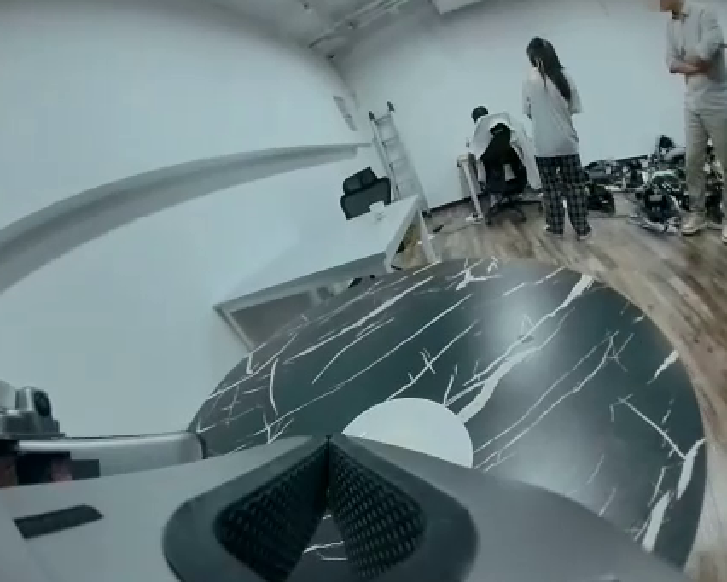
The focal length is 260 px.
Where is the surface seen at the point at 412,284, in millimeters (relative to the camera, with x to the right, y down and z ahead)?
(115, -16, 605)

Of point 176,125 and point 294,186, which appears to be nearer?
point 176,125

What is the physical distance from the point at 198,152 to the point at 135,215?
0.519 meters

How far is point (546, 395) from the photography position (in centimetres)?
24.0

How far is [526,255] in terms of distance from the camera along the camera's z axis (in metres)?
1.895

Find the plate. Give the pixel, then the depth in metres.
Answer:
[413,432], 0.267 metres

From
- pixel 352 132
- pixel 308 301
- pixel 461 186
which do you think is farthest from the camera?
pixel 461 186

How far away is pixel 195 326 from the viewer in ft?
3.650

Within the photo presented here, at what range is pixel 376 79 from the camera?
3.370m

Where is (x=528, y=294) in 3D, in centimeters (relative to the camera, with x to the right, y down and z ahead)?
(27.5, 0.4, 39.8)

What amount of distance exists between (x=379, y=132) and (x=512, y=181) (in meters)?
2.339

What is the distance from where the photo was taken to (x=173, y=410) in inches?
35.91

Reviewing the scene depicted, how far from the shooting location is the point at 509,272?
0.481 m

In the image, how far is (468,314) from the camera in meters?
0.419

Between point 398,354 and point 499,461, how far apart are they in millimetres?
221

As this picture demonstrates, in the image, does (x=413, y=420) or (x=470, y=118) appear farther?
(x=470, y=118)

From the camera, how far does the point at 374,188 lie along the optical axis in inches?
86.07

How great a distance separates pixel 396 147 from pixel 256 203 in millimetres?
3018
